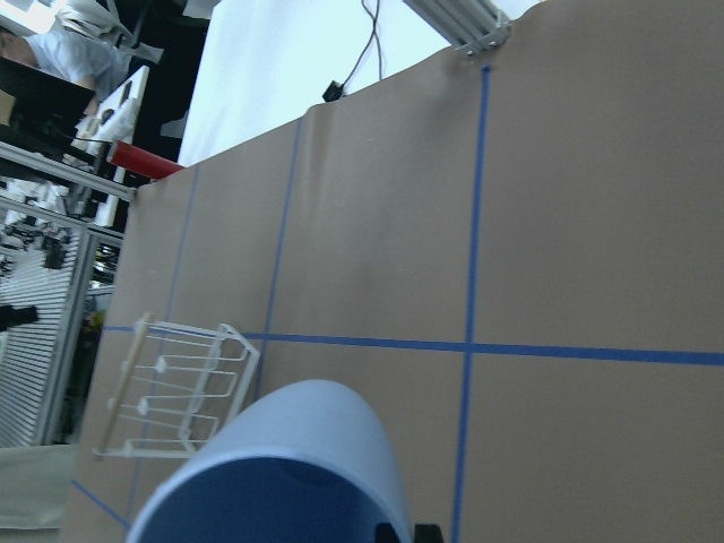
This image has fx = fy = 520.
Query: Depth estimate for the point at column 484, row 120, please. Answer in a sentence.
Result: From the lens, the point at column 484, row 120 is about 24.7 inches away.
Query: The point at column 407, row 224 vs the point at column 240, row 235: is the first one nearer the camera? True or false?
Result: true
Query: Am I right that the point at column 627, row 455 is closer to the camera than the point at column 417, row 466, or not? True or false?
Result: true
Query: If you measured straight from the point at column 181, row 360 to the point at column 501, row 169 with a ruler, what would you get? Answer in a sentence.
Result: From the point at column 181, row 360 to the point at column 501, row 169 it is 30.0 inches.
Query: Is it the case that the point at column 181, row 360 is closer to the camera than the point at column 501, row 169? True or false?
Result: false
